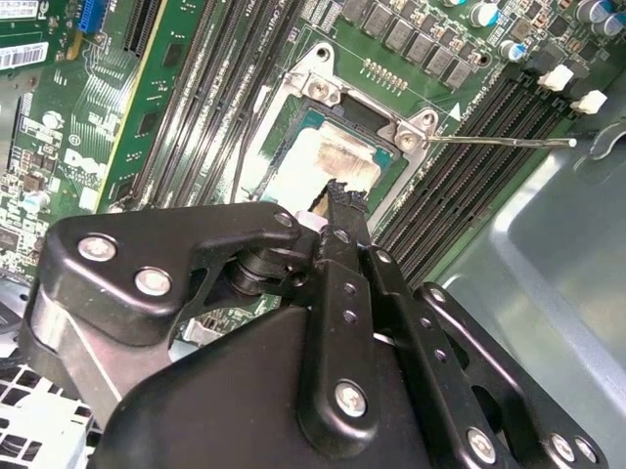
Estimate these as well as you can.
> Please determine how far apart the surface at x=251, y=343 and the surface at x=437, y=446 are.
around 3.7 cm
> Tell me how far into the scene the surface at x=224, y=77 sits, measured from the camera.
around 16.4 cm
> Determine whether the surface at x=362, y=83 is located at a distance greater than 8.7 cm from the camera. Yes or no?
yes
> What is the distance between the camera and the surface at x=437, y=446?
around 6.6 cm
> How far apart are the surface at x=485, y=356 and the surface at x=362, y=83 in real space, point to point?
around 12.1 cm
